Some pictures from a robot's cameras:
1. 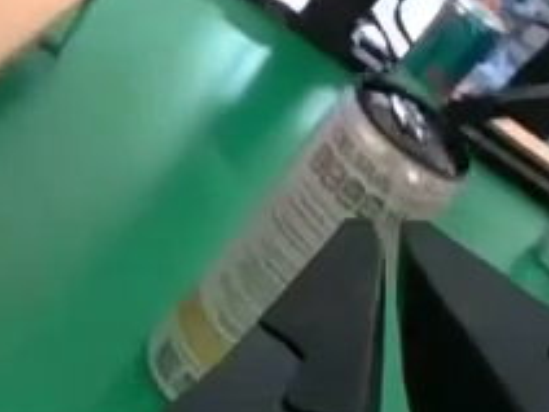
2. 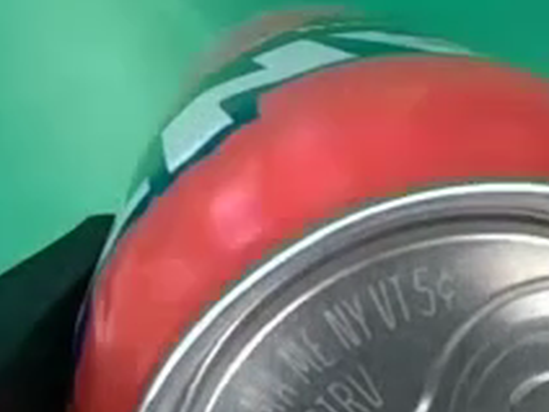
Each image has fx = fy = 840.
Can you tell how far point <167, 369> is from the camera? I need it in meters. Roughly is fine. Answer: Looking through the camera, point <167, 369> is about 0.06 m away.
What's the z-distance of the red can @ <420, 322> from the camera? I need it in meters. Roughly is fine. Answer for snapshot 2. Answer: The red can @ <420, 322> appears at a camera distance of 0.06 m.
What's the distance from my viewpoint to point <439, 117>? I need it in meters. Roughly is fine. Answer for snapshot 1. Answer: From the look of it, point <439, 117> is 0.34 m from the camera.
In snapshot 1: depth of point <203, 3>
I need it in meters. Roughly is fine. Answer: Seen from the camera, point <203, 3> lies at a depth of 0.73 m.
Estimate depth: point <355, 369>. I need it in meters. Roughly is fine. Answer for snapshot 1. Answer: The distance between the lens and point <355, 369> is 0.07 m.
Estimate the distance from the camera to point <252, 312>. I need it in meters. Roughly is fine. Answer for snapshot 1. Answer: Point <252, 312> appears at a camera distance of 0.34 m.
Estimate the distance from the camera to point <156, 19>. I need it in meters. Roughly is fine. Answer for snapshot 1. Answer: The camera's distance to point <156, 19> comes out to 0.65 m.
